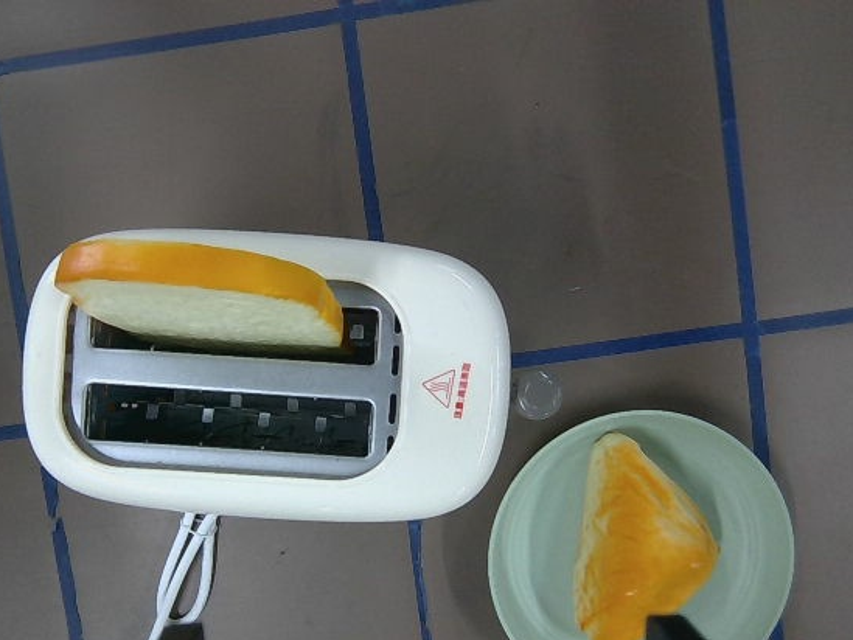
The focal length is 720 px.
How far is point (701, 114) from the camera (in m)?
0.470
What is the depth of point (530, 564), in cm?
49.0
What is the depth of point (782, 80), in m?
0.467
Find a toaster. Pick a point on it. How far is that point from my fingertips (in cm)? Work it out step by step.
Where the fingertips would meet: pixel (419, 633), depth ≈ 16.0 cm
Toaster: pixel (379, 427), depth ≈ 32.5 cm
Ahead = object depth − fingertip depth = 32.5 − 16.0 = 16.5 cm
Right of the fingertips ≈ -0.6 cm
Down from the fingertips ≈ -3.3 cm
Straight-line distance = √(ahead² + right² + down²) = √(16.5² + (-0.6)² + (-3.3)²) = 16.8 cm
